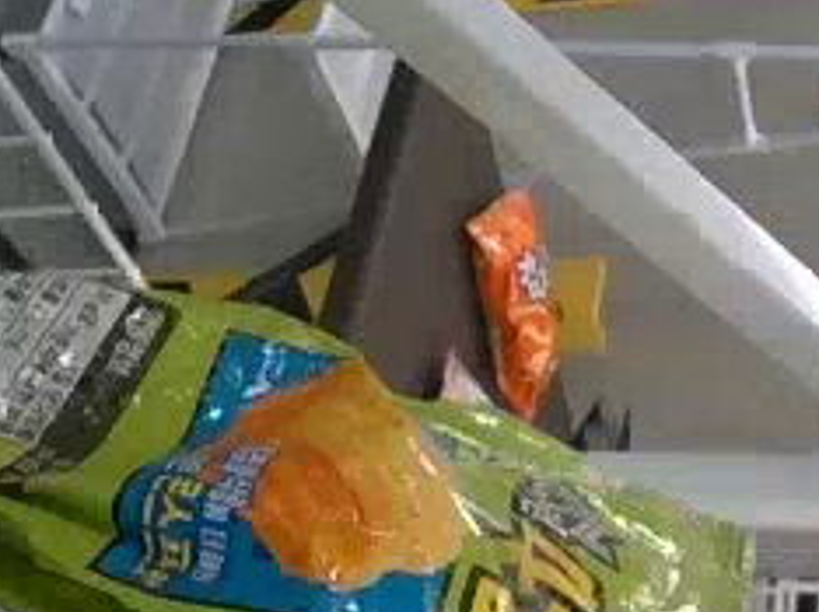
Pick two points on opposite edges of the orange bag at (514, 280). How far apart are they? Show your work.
Real size ≈ 23.7 cm
Edge pixels: (498, 197), (538, 399)
Apparent size = √((538 − 498)² + (399 − 197)²) = 206 px
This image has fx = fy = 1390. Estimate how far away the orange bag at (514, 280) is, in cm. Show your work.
Depth = focal length × real size ÷ apparent size = 1390 × 23.7 ÷ 206 = 159.9 cm
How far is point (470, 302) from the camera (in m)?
1.514
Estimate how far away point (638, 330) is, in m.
1.953
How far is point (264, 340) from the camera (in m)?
0.189
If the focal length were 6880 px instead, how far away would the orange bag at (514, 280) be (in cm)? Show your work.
Depth = focal length × real size ÷ apparent size = 6880 × 23.7 ÷ 206 = 791.5 cm
